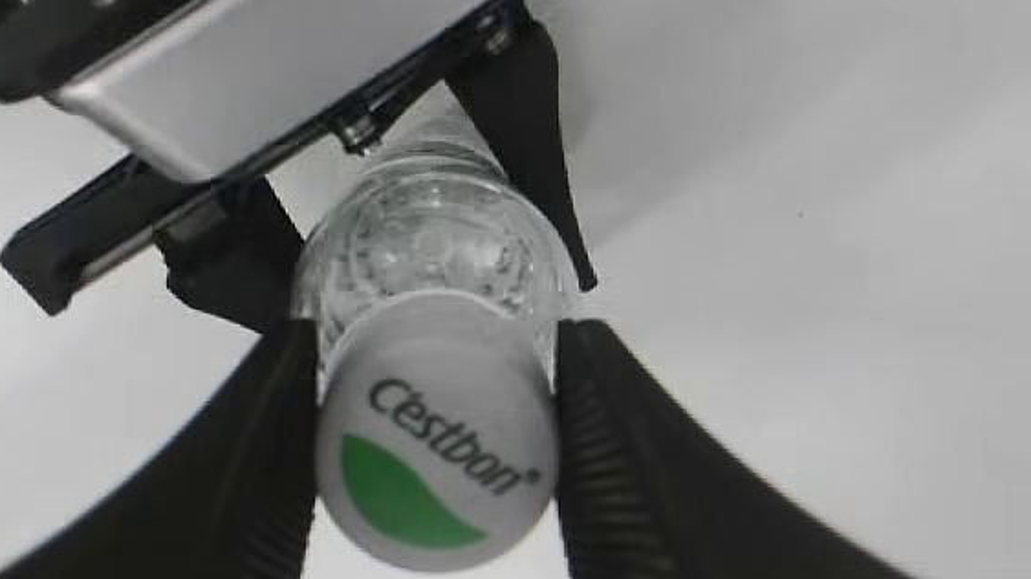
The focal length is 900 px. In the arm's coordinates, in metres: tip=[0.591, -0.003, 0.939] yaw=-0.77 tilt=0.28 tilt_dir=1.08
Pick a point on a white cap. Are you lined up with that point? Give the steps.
White cap: at (436, 462)
Going straight down, the gripper lands at: (440, 387)
Error right in the image ≈ 0.000 m
Error up in the image ≈ -0.003 m
Image right, in the arm's axes = (cos(yaw), sin(yaw)) = (cos(-0.77), sin(-0.77)) = (0.718, -0.696)
Image up, in the arm's axes = (-sin(yaw), cos(yaw)) = (0.696, 0.718)
Move = error right * image right + error up * image up = 0.000 * (0.718, -0.696) + (-0.003) * (0.696, 0.718) = (-0.002, -0.002) m
Goal = tip + move = (0.591, -0.003) + (-0.002, -0.002) = (0.589, -0.005) m
Distance to move = sqrt((-0.002)^2 + (-0.002)^2) = 0.003 m
Lined up (within 0.02 m)? 0.003 < 0.02, so yes
